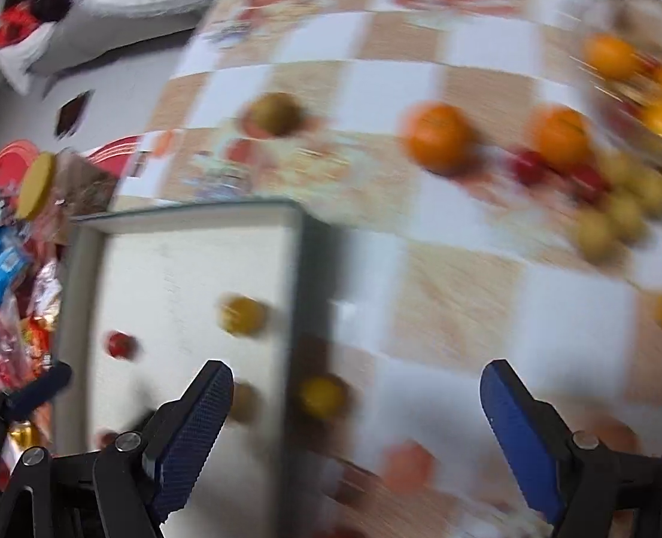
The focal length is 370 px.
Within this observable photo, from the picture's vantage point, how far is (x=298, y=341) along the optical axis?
0.191m

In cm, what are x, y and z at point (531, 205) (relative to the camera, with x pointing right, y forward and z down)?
(10.8, 17.7, -3.5)

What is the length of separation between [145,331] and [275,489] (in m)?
0.146

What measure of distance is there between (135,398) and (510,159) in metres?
0.286

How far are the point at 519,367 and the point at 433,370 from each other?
44 millimetres

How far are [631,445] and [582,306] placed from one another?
8.5cm

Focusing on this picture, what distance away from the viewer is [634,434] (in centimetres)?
12.9

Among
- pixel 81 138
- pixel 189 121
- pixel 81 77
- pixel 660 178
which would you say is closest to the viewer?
pixel 660 178

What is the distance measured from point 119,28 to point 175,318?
1.457 m

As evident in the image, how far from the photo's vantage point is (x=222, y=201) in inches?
7.93

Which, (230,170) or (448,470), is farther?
(230,170)

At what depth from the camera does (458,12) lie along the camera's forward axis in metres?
0.220

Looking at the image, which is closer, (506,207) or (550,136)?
(550,136)

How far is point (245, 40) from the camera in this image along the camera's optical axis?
28.4 centimetres

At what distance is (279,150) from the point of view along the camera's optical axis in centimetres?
23.8

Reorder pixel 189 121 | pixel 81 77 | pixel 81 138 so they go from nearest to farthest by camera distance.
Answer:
pixel 189 121 → pixel 81 138 → pixel 81 77

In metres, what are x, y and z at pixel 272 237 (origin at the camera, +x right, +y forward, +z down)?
(-0.035, 0.221, -0.019)

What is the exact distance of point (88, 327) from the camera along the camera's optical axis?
0.260 metres

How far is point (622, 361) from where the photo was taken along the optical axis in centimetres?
14.2

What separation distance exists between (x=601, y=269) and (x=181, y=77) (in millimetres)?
374

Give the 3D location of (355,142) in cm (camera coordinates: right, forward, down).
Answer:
(1.4, 22.0, -7.9)

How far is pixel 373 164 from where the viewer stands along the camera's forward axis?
8.36 inches

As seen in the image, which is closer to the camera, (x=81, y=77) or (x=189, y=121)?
(x=189, y=121)
